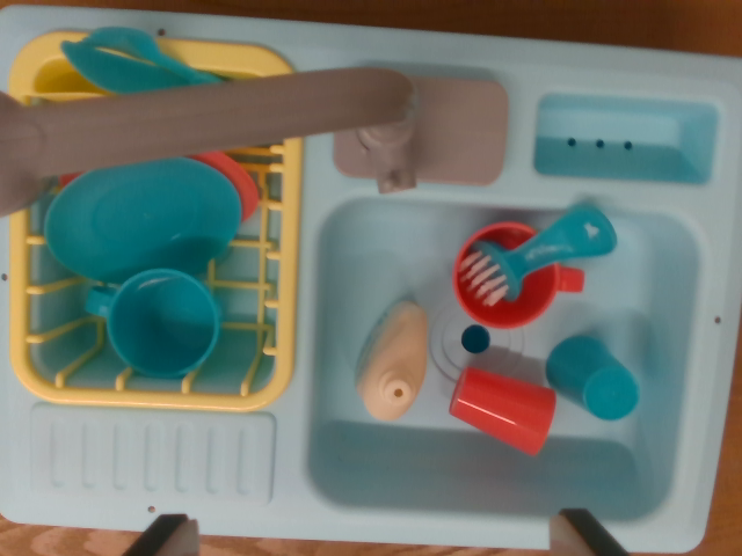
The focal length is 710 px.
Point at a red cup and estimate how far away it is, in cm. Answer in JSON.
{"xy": [511, 410], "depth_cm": 40.5}
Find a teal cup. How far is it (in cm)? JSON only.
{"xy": [164, 317], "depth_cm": 41.6}
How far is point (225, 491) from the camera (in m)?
0.38
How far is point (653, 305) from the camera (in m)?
0.42
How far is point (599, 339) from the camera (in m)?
0.43
